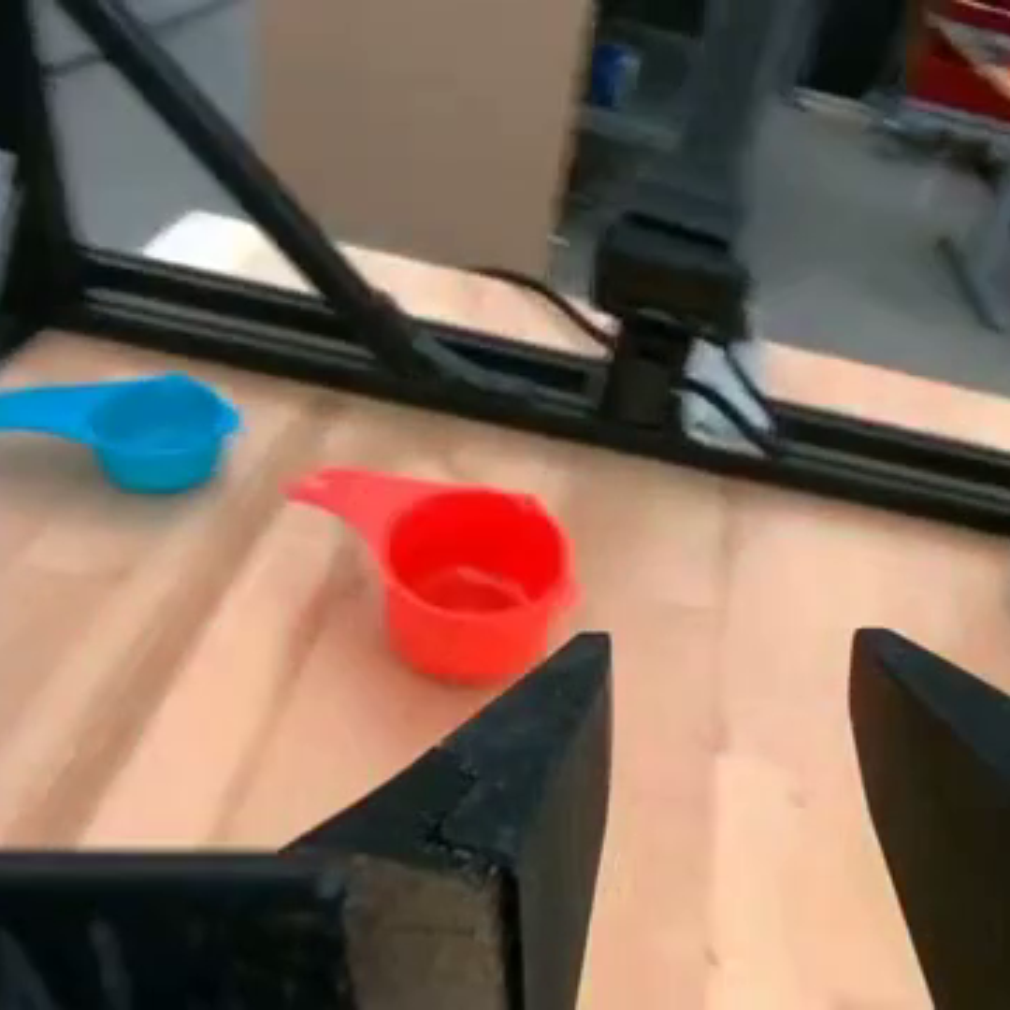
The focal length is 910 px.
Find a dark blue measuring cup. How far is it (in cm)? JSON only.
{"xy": [152, 425], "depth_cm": 47.0}
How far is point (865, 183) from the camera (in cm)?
386.9
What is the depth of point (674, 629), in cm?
46.3
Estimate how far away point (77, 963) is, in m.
0.036
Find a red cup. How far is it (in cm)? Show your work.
Location: (464, 542)
Endpoints: (414, 665), (440, 487)
Size in pixels = sqrt((440 - 414)^2 + (665 - 487)^2) = 180 px
Actual size: about 8.5 cm
Distance from the camera = focal length * actual size / size in pixels = 910 * 8.5 / 180 = 43.0 cm
